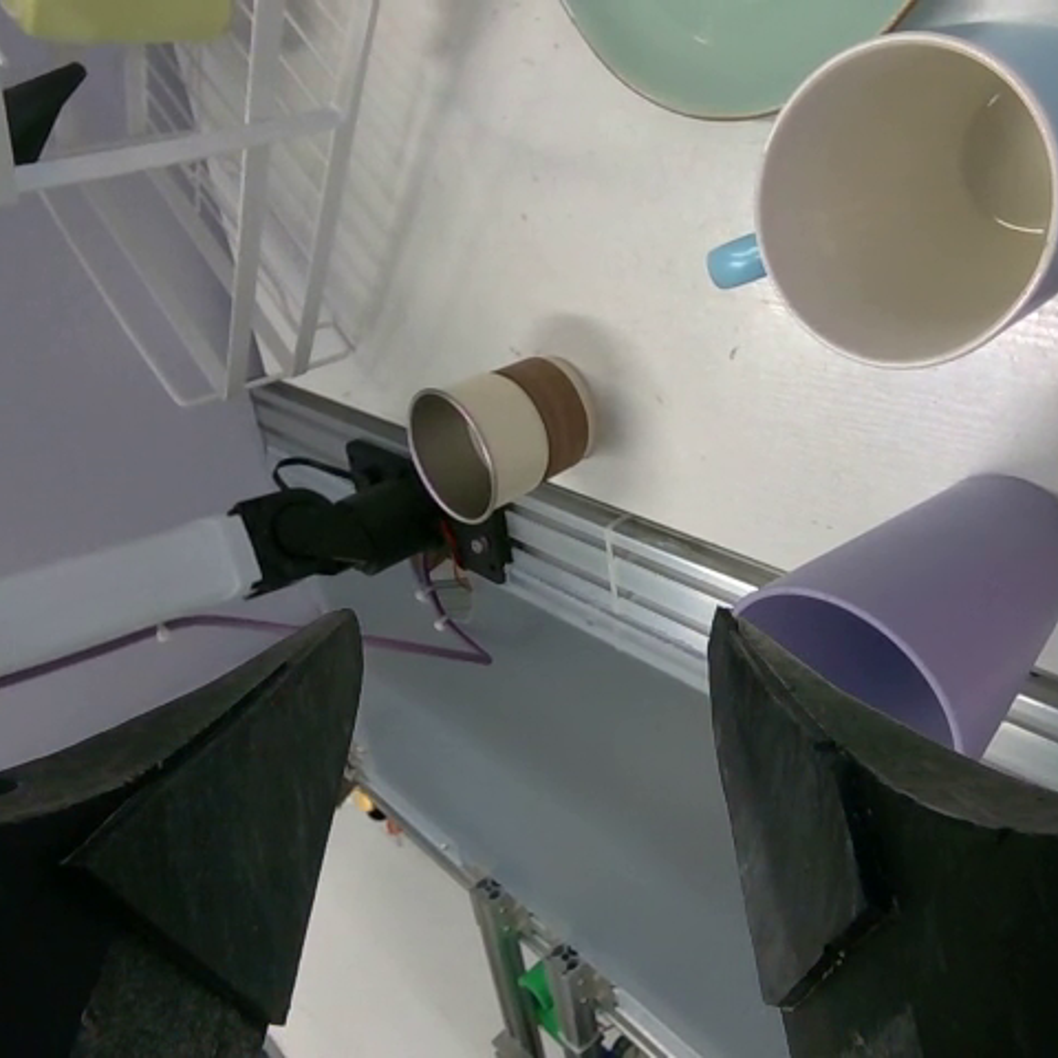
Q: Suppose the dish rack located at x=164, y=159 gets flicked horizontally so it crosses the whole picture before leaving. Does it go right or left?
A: right
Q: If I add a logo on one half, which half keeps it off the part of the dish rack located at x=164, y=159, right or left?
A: right
